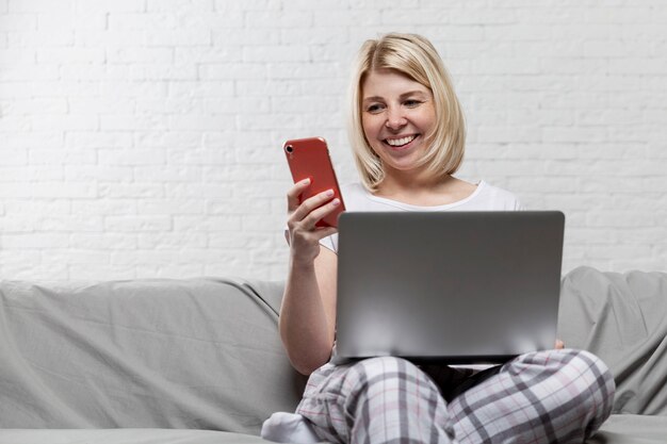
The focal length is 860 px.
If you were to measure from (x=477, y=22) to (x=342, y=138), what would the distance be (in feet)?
2.38

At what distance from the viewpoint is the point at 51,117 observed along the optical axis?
3.58 metres

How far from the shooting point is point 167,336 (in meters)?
1.98

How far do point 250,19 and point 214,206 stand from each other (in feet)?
2.57

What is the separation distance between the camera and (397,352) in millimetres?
1418

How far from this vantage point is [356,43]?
3.53 metres

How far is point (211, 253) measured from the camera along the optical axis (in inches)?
140

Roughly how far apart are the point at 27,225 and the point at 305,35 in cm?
140

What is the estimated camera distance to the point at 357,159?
1999mm

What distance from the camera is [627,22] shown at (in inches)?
138

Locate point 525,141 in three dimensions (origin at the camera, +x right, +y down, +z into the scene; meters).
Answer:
(0.78, -0.33, 3.51)

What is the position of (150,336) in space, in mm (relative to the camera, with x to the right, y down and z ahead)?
(-420, 265, 1980)

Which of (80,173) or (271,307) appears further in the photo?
(80,173)

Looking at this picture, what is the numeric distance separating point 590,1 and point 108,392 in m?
2.56

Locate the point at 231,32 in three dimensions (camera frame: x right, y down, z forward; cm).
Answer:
(-42, -78, 356)

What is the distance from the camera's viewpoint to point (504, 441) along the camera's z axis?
1.42 metres

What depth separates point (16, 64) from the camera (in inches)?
141

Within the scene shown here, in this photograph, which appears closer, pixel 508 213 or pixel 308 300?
pixel 508 213

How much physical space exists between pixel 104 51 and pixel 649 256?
7.85ft

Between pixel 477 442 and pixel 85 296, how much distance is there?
1.04 metres

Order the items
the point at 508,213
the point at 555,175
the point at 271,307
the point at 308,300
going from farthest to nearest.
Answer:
the point at 555,175
the point at 271,307
the point at 308,300
the point at 508,213

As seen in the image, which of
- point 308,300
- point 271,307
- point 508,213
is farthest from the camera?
point 271,307
